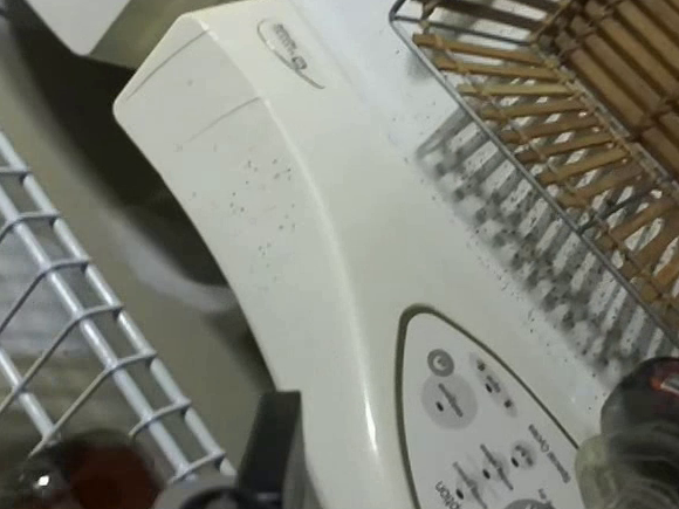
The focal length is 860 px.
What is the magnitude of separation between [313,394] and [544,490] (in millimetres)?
150

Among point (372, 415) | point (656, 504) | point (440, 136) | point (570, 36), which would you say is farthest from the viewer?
point (440, 136)

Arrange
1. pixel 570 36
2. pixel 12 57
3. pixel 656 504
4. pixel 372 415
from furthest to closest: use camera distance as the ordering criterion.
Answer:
pixel 12 57 → pixel 570 36 → pixel 372 415 → pixel 656 504

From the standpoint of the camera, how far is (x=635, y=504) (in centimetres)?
32.8

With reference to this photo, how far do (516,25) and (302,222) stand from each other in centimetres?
17.7

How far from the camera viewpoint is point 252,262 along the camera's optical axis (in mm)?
568

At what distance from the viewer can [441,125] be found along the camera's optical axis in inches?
22.95

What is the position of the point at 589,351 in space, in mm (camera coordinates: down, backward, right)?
(63, -545, 161)

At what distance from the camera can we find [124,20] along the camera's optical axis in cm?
61.0

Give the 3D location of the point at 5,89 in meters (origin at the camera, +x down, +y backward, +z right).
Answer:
(-0.177, -0.960, -0.360)

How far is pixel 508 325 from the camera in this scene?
1.816ft

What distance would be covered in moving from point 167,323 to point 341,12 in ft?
1.318

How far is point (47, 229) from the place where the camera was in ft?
1.290

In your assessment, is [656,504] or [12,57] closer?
[656,504]

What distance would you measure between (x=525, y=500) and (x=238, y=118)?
0.995 feet

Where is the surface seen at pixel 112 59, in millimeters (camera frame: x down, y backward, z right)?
(-141, -643, -163)

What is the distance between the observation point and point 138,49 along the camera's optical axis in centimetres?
63.7

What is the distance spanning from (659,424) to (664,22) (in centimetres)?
23.9

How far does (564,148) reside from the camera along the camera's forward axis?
48.2 cm

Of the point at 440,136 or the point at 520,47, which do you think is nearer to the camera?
the point at 520,47

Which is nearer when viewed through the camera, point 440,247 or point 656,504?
point 656,504

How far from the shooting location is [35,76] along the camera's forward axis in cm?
99.0

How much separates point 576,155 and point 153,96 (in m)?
0.291
